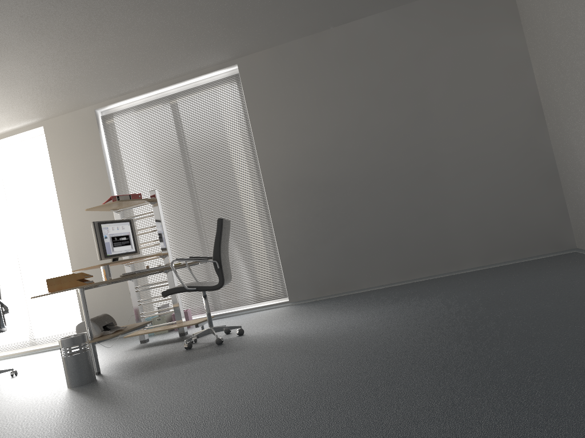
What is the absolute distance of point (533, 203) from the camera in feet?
17.2

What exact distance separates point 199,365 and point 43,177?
178 inches

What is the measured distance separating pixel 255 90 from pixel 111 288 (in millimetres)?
3093

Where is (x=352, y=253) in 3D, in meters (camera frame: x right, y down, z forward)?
(0.67, 0.39, 5.72)

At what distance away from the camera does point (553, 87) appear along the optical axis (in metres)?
4.72

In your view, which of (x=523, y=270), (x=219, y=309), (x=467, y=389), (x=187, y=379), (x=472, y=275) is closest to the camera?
(x=467, y=389)

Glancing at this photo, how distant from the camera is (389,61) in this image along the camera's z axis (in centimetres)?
560

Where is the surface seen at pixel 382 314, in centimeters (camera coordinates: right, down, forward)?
(71, 75, 399)

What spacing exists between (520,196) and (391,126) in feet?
5.06

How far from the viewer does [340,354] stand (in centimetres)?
299

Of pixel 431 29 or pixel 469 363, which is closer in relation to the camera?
pixel 469 363

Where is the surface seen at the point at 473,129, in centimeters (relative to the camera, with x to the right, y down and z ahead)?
(192, -96, 539)

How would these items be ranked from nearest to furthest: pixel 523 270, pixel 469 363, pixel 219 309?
pixel 469 363, pixel 523 270, pixel 219 309

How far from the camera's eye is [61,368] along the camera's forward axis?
4877 mm

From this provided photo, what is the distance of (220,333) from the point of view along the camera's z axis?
486 cm

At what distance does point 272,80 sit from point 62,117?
9.45ft

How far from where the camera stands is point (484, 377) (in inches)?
81.4

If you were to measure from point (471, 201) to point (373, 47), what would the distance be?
2.02 metres

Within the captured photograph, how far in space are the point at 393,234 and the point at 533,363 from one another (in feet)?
11.6

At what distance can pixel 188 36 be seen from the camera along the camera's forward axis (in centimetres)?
518

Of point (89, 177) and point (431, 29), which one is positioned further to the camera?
point (89, 177)

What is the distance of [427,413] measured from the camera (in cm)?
182

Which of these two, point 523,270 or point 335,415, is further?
point 523,270
